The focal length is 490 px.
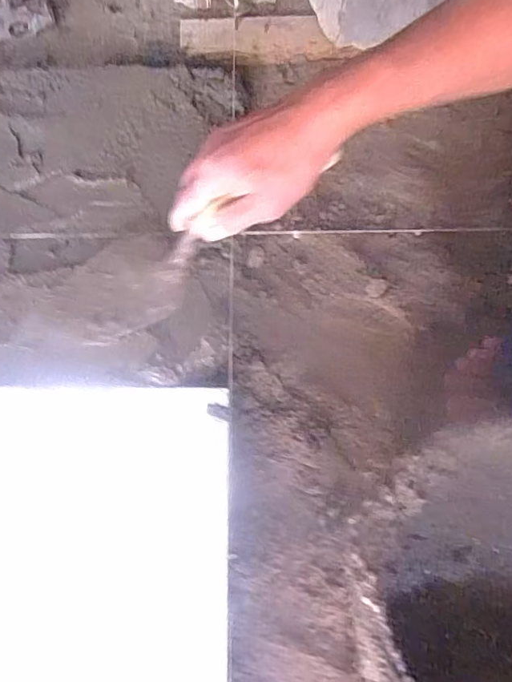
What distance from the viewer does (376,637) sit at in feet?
0.989

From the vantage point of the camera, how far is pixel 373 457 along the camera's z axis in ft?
1.602

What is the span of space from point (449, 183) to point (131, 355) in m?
0.450

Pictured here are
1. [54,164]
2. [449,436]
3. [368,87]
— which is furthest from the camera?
[54,164]

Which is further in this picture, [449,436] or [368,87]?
[449,436]

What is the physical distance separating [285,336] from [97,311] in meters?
0.196

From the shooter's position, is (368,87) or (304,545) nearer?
(368,87)

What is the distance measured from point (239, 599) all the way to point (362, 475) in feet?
0.511

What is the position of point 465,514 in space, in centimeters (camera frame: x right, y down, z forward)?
(15.7, 13.1, 39.3)

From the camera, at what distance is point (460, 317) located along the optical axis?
55.0 cm

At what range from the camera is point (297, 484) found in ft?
1.539

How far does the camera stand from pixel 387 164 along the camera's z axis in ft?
2.095

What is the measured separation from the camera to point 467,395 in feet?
1.707

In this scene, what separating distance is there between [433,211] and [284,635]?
48.3 centimetres

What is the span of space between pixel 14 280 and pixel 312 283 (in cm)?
32.0

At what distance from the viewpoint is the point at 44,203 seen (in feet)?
1.781

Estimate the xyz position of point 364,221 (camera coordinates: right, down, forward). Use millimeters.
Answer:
(129, -144, 596)

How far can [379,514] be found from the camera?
331 millimetres

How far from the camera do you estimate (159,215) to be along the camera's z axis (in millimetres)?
535

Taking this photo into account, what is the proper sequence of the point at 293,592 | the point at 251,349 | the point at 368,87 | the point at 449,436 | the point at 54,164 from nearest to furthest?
the point at 368,87, the point at 449,436, the point at 293,592, the point at 251,349, the point at 54,164

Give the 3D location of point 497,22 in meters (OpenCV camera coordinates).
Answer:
(0.148, -0.195, 0.305)

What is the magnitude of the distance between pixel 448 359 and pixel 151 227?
1.138 ft

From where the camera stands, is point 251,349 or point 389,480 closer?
point 389,480
